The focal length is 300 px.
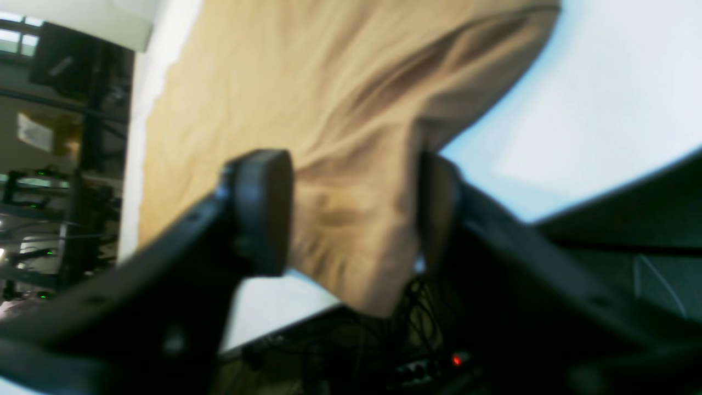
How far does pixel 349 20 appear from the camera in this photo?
0.178 metres

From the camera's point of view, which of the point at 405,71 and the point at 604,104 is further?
the point at 405,71

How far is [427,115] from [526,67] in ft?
0.129

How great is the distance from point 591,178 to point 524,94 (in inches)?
1.52

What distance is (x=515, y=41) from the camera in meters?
0.111

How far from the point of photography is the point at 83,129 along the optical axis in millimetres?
1043

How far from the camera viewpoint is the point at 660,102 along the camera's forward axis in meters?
0.085

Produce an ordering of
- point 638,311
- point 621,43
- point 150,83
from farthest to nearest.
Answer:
point 150,83
point 621,43
point 638,311

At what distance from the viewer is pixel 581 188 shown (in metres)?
0.096

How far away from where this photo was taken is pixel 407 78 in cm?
13.5

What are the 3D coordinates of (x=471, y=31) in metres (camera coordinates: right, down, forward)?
(0.047, -0.065, 0.117)

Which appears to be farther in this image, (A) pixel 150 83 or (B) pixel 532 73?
(A) pixel 150 83

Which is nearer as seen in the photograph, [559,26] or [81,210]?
[559,26]

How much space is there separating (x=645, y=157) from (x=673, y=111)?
14mm

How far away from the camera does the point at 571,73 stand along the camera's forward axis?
4.02 inches

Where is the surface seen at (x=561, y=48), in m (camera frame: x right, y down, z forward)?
(0.074, -0.053, 0.105)

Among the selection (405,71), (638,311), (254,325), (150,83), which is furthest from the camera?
(150,83)

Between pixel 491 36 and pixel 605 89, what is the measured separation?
4.3 cm

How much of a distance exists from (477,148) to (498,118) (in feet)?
0.045

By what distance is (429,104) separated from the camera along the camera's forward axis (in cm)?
12.4

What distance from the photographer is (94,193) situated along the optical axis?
2.651 feet

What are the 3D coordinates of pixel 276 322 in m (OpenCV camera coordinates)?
(-0.050, 0.084, 0.201)
